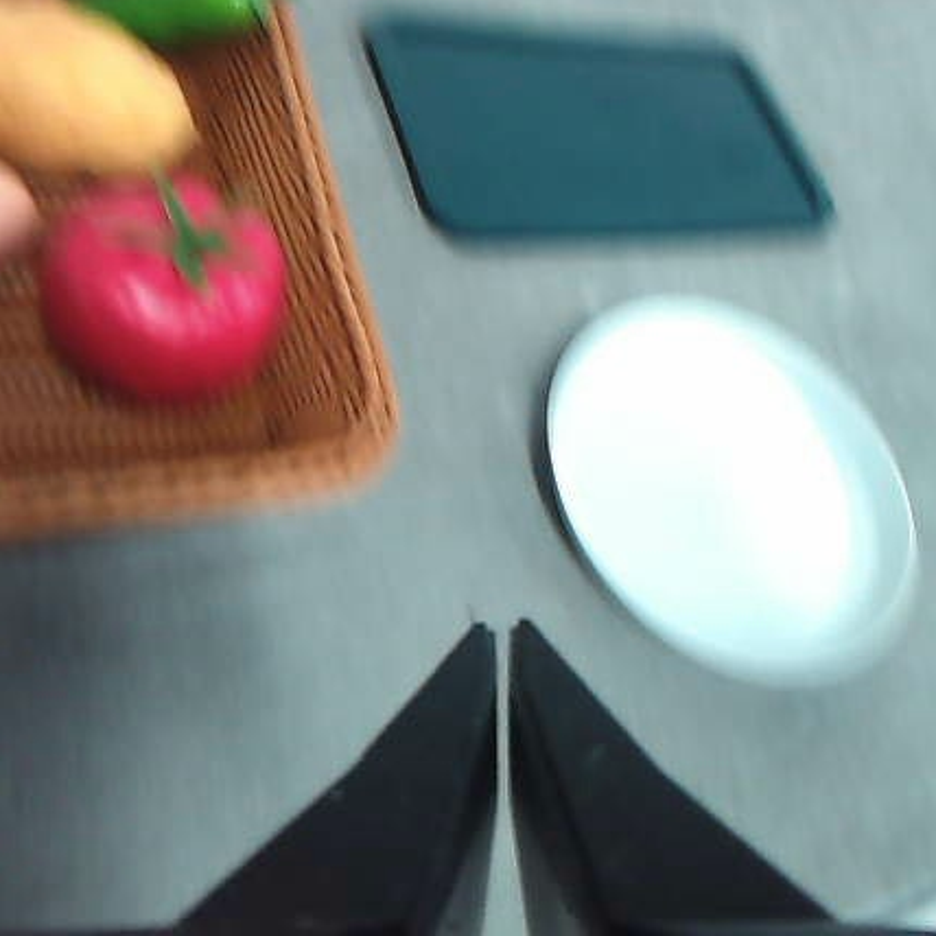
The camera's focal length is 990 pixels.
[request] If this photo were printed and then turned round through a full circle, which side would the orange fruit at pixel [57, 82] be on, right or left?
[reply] Left
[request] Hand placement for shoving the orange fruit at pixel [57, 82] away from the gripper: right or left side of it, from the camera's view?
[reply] Right
